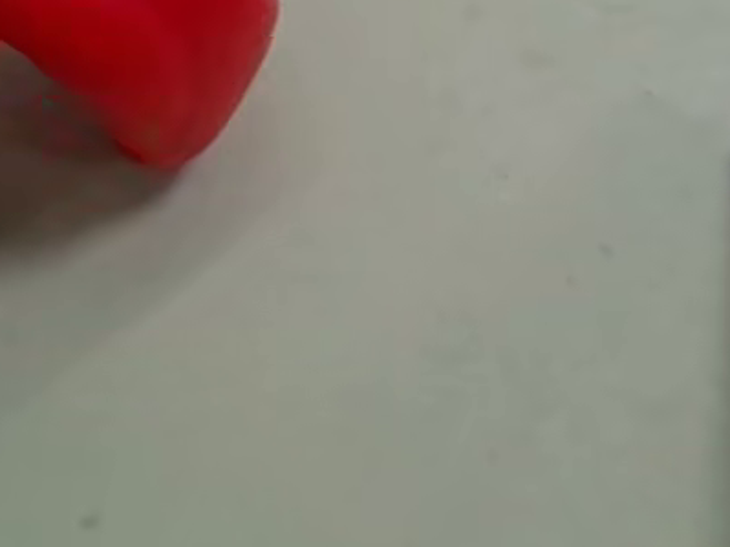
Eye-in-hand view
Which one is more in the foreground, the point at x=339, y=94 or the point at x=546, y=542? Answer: point at x=546, y=542
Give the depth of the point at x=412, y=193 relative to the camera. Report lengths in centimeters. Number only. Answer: 13.0
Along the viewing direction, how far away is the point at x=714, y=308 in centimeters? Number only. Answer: 12.3
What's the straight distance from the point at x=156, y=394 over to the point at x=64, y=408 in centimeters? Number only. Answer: 0.9
